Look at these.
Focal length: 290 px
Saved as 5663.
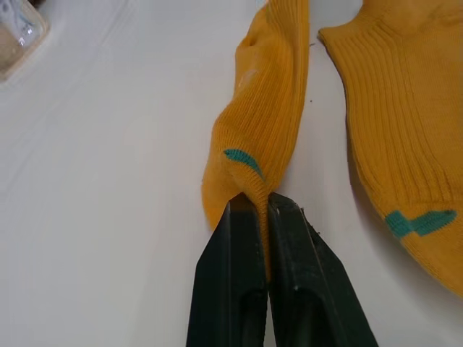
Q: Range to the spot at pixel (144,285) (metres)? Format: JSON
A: {"result_m": 0.138}
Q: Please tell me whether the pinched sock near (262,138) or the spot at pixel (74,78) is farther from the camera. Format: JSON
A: {"result": "spot at pixel (74,78)"}
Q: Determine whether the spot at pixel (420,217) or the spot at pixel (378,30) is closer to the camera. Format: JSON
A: {"result": "spot at pixel (420,217)"}
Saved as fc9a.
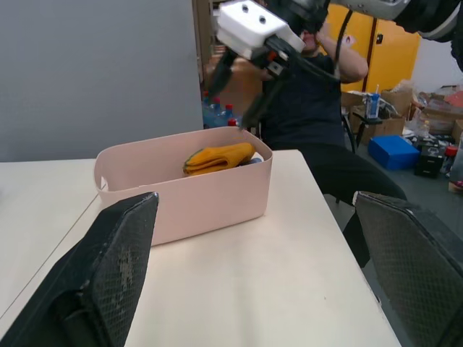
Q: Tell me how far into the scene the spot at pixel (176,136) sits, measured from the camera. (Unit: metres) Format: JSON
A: {"result_m": 0.477}
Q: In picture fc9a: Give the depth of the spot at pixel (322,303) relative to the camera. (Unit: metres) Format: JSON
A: {"result_m": 0.288}
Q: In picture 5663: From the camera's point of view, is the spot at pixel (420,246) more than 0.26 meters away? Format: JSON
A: {"result": false}
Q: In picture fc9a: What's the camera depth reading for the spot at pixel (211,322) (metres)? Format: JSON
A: {"result_m": 0.272}
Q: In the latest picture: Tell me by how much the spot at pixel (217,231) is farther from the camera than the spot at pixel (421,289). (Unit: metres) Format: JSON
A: {"result_m": 0.326}
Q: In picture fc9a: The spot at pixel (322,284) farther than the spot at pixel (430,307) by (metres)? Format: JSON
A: {"result_m": 0.244}
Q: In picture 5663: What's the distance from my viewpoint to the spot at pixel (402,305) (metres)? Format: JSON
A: {"result_m": 0.103}
